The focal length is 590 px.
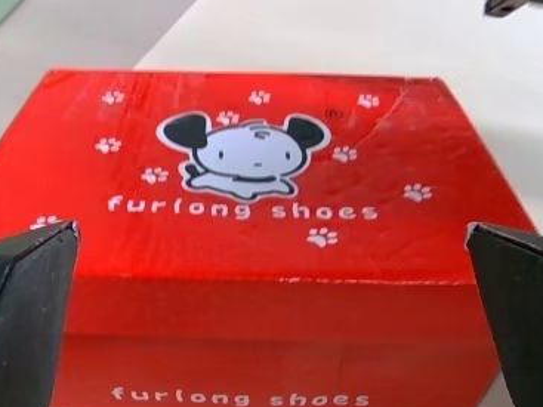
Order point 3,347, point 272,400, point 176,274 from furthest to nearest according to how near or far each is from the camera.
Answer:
point 272,400, point 176,274, point 3,347

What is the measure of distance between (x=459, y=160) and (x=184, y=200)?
0.110m

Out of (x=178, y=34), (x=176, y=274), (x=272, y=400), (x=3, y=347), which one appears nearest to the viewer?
(x=3, y=347)

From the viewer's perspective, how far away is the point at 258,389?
0.217 meters

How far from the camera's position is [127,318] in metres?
0.189

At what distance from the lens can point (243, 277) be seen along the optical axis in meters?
0.178

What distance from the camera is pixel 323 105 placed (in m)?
0.267

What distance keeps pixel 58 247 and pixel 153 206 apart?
11.5 centimetres

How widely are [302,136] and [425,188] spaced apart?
0.055 metres

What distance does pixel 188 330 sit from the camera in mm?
193

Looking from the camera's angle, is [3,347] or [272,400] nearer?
[3,347]

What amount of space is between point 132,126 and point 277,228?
0.290ft

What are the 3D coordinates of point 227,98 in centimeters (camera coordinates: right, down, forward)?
(-2.1, -4.8, 26.8)

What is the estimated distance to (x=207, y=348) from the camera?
0.200 m

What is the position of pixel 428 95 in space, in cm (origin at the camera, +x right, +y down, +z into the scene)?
(7.2, -5.0, 27.9)

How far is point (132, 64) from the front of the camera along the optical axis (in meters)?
0.464

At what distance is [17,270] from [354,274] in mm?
124

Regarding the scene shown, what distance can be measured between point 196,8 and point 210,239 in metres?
0.405

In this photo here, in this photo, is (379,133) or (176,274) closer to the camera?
(176,274)

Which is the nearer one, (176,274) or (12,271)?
(12,271)

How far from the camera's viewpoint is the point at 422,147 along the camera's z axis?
0.244m

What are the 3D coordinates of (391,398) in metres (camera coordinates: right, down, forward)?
(0.045, 0.073, 0.220)

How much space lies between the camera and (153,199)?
209mm
